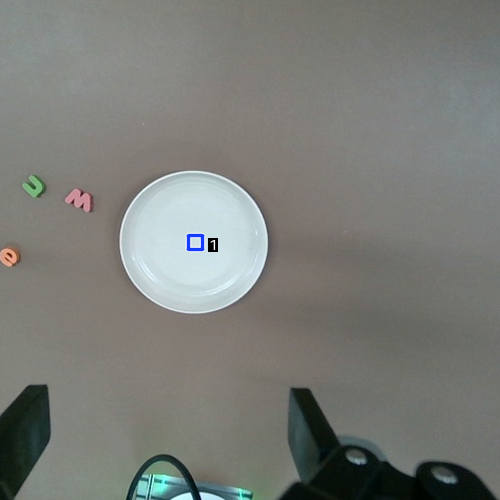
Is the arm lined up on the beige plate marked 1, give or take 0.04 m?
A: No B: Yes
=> B
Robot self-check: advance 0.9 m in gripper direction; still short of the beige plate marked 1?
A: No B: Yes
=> A
